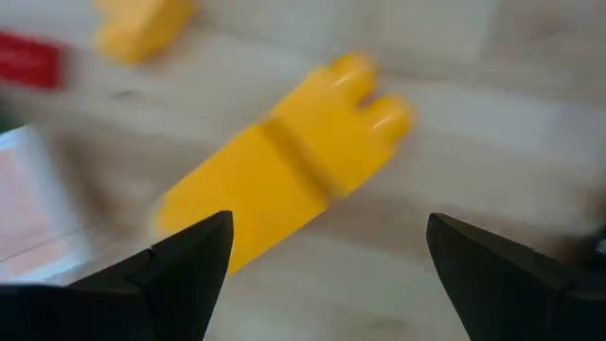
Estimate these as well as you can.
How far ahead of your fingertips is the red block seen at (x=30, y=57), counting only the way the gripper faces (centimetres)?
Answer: That'd be 11 centimetres.
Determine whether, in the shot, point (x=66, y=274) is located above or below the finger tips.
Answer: In the shot, point (x=66, y=274) is below the finger tips.
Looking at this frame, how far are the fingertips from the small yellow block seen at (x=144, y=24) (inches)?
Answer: The fingertips are 6 inches from the small yellow block seen at (x=144, y=24).
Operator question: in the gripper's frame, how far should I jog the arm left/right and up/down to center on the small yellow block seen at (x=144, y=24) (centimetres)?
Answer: The alignment correction needed for the small yellow block seen at (x=144, y=24) in the gripper frame is 10 centimetres left and 7 centimetres up.
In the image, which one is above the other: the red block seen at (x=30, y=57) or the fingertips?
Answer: In the image, the red block seen at (x=30, y=57) is above the fingertips.
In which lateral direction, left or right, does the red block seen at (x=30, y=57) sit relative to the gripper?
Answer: Left, I think.
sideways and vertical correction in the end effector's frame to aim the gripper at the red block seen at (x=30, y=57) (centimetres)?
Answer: Aligning the claw with the red block seen at (x=30, y=57) in gripper coordinates takes 18 centimetres left and 6 centimetres up.
